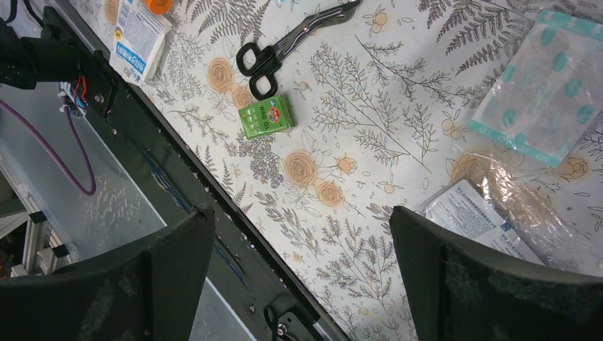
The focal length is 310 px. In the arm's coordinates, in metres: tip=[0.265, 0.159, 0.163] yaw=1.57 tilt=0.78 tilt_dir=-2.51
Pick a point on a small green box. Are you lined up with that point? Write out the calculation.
Small green box: at (265, 117)
Where the gripper would land if lowered vertically: (391, 152)
Gap right in the image ≈ -0.129 m
Gap up in the image ≈ 0.029 m
Image right, in the arm's axes = (cos(yaw), sin(yaw)) = (cos(1.57), sin(1.57)) = (0.001, 1.000)
Image up, in the arm's axes = (-sin(yaw), cos(yaw)) = (-1.000, 0.001)
Move = gap right × image right + gap up × image up = -0.129 × (0.001, 1.000) + 0.029 × (-1.000, 0.001) = (-0.029, -0.129) m
Target = tip + move = (0.265, 0.159) + (-0.029, -0.129) = (0.236, 0.030) m
Length of the move = √((-0.029)² + (-0.129)²) = 0.132 m
Lined up (within 0.02 m)? 0.132 ≥ 0.02, so no
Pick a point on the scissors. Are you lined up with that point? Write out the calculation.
Scissors: at (284, 42)
Where the gripper would land if lowered vertically: (391, 152)
Gap right in the image ≈ -0.112 m
Gap up in the image ≈ 0.102 m
Image right, in the arm's axes = (cos(yaw), sin(yaw)) = (cos(1.57), sin(1.57)) = (0.001, 1.000)
Image up, in the arm's axes = (-sin(yaw), cos(yaw)) = (-1.000, 0.001)
Move = gap right × image right + gap up × image up = -0.112 × (0.001, 1.000) + 0.102 × (-1.000, 0.001) = (-0.102, -0.112) m
Target = tip + move = (0.265, 0.159) + (-0.102, -0.112) = (0.163, 0.047) m
Length of the move = √((-0.102)² + (-0.112)²) = 0.151 m
Lined up (within 0.02 m)? 0.151 ≥ 0.02, so no
